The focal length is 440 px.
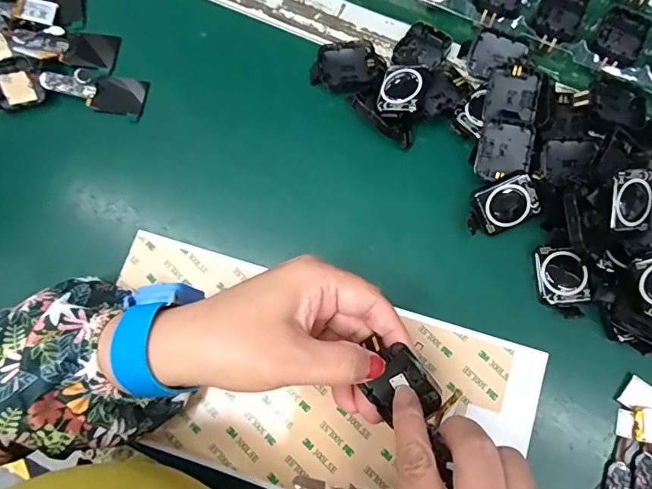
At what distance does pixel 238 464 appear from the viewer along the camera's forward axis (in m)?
0.276

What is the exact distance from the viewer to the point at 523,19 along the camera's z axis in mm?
304

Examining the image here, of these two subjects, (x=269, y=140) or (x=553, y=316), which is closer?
(x=553, y=316)

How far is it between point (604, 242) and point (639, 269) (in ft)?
0.082

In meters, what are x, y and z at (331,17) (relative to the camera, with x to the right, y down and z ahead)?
(0.006, -0.171, 0.334)

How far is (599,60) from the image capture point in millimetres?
291

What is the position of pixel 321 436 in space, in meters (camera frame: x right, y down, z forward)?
(-0.001, 0.118, 0.272)

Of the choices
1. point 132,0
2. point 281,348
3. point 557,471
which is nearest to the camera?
point 281,348

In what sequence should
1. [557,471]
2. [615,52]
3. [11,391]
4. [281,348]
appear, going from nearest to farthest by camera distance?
[281,348]
[11,391]
[557,471]
[615,52]

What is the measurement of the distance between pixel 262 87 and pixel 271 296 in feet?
0.614

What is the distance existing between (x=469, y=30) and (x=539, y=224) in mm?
154

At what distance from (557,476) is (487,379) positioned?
7.0 cm

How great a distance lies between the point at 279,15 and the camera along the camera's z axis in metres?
0.340

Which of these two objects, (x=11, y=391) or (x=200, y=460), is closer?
(x=11, y=391)

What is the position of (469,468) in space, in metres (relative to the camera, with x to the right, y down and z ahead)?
(0.060, 0.093, 0.177)

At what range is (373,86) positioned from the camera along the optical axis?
0.306 meters

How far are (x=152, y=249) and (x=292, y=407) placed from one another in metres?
0.141

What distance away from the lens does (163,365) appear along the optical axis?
8.35 inches

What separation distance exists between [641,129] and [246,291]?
0.902 ft

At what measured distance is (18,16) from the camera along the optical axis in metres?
0.346

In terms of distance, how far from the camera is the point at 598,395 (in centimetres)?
26.0

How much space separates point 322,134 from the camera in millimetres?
318
